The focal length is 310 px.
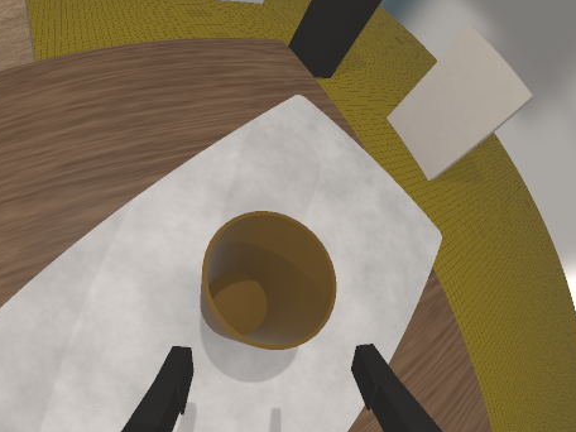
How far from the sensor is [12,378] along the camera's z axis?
0.479 feet

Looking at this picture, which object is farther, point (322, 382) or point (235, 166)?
point (235, 166)

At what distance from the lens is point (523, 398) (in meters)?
1.627

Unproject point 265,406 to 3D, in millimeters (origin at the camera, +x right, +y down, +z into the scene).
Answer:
(-15, 166, 231)

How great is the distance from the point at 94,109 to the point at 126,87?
5.4 centimetres

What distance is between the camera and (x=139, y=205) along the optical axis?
0.265 m

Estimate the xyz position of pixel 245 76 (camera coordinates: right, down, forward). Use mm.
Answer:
(-57, -206, 416)

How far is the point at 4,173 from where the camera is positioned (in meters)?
0.212

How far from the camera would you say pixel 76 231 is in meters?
0.227

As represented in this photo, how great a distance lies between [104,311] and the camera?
21.0 centimetres

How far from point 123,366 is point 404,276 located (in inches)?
12.99

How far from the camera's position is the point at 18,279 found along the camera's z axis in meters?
0.184

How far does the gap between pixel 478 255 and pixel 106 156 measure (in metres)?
2.358

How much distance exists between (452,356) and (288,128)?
0.383 metres

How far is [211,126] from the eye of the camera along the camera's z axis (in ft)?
1.131

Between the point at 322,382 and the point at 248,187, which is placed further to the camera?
the point at 248,187

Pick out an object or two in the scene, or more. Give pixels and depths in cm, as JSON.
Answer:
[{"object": "cup", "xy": [267, 282], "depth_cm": 26.8}]
